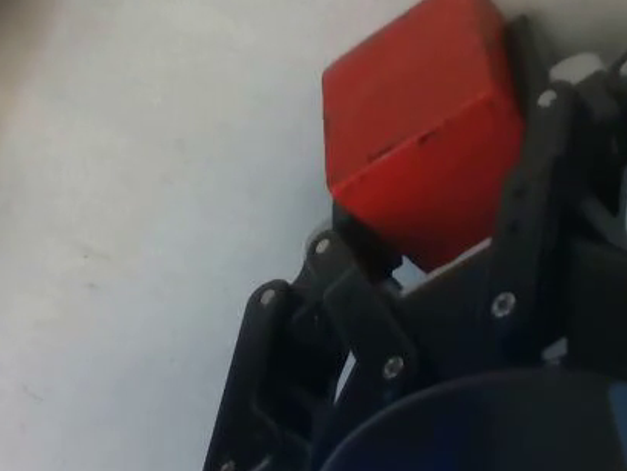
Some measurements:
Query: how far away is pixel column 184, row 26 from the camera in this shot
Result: Roughly 0.251 m
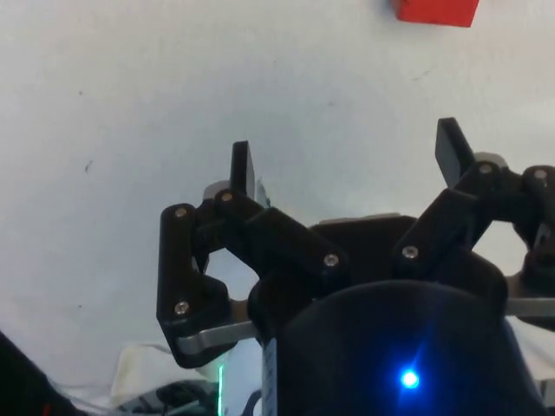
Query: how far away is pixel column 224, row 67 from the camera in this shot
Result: Roughly 0.412 m
